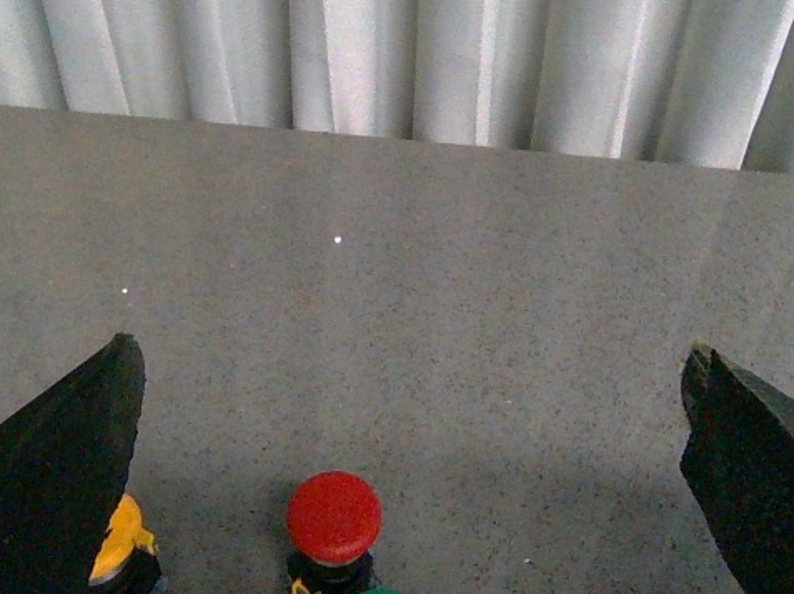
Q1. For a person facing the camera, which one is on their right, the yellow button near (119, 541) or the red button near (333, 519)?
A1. The yellow button.

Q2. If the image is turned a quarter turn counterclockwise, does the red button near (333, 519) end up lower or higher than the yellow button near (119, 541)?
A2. Higher.

